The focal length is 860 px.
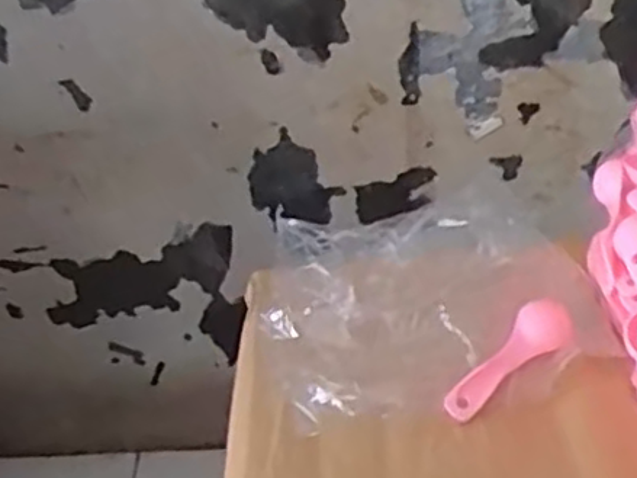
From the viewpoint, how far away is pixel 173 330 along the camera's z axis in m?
1.485

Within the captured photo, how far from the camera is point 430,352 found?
1.804ft

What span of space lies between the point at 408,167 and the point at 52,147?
521 mm

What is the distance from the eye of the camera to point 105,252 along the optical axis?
4.535ft

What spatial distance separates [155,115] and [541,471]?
0.851 meters

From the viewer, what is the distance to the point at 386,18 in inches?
42.97

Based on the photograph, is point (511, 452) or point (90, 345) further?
point (90, 345)

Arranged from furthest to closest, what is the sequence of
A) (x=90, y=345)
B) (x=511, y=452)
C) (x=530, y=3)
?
(x=90, y=345)
(x=530, y=3)
(x=511, y=452)

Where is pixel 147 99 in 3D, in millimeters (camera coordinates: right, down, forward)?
(-238, -194, 1198)

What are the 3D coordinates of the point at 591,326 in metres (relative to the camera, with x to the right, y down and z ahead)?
(0.180, 0.057, 0.560)

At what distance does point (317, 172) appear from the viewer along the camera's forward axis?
1.235 meters

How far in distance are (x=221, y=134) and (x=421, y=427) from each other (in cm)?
76.3

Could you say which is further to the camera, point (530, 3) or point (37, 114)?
point (37, 114)

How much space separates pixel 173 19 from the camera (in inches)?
44.03

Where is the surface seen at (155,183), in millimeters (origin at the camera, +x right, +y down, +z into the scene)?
(-242, -82, 1284)

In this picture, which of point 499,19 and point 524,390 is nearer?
point 524,390

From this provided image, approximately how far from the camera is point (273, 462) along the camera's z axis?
1.726ft

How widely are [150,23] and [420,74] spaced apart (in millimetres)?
362

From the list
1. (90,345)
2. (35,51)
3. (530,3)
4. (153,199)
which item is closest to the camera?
(530,3)

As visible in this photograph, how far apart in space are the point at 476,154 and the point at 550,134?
106 mm

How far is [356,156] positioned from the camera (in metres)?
1.216

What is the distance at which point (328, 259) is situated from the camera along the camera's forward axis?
0.661m

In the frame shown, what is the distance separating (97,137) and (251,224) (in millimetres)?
259
